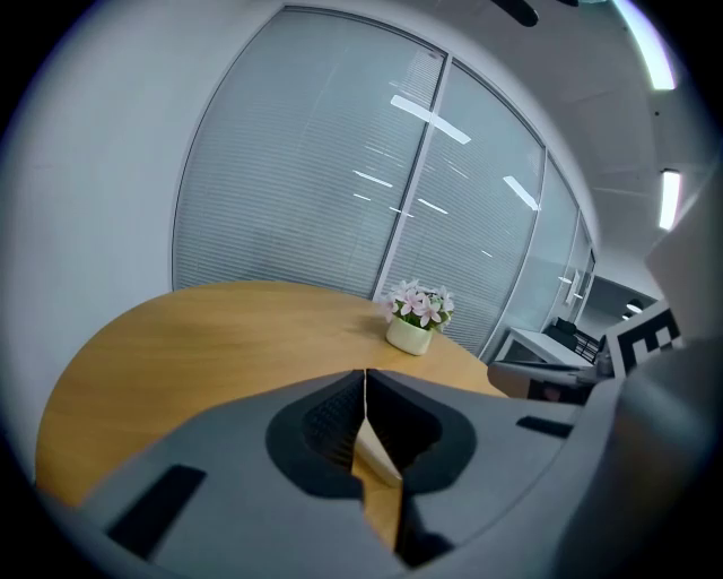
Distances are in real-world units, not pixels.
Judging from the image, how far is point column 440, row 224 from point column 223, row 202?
1006 mm.

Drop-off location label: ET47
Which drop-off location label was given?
ET47

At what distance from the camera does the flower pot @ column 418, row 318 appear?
425 mm.

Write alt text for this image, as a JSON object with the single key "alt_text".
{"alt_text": "Gripper over a wooden table with a potted pink flower arrangement beside a glass partition"}

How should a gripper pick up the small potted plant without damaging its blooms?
Grip the pot gently, avoiding the petals.

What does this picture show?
A wide-angle view past a gripper's jaws shows a wooden table with a small pot of pale pink flowers, in front of glass panels with blinds.

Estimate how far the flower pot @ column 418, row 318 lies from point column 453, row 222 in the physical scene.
658 mm.

